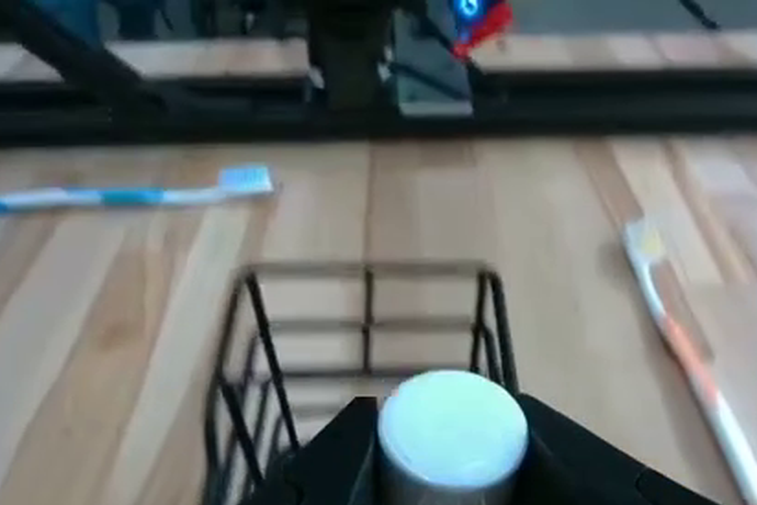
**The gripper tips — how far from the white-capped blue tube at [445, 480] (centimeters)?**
1.5 cm

